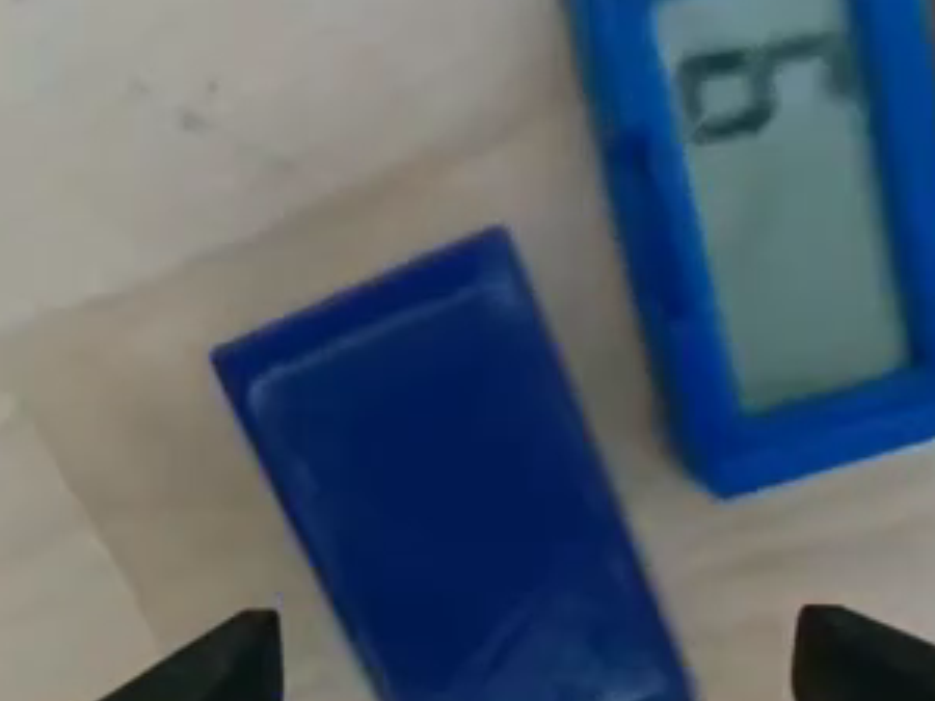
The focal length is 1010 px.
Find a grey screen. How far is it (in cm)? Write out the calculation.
Pixel: (777, 207)
Endpoints: (696, 204), (869, 165)
Span in pixels = sqrt((869 - 696)**2 + (204 - 165)**2) = 177 px
True span ~ 2.2 cm
Depth = focal length * true span / span in pixels = 1010 * 2.2 / 177 = 12.6 cm
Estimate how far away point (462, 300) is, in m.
0.123
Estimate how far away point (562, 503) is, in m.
0.129
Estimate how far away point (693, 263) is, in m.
0.119
